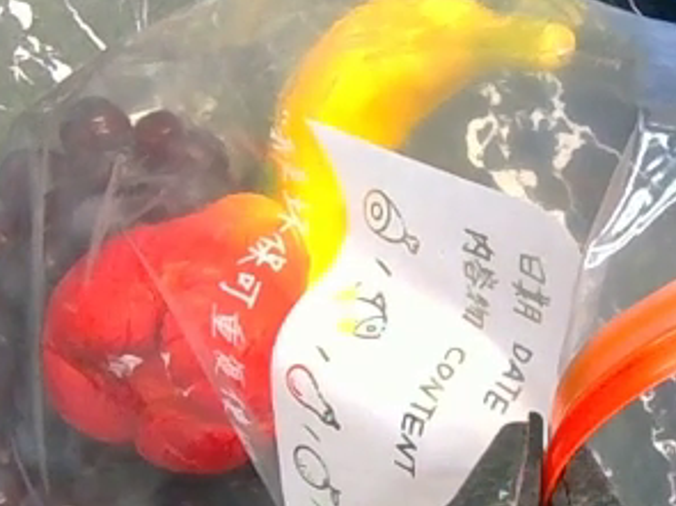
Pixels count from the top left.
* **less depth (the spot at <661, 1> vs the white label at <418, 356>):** white label at <418, 356>
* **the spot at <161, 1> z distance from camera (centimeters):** 35.8
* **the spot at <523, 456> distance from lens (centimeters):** 12.0
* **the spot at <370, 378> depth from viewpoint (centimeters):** 15.5
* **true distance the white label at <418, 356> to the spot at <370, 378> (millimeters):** 8
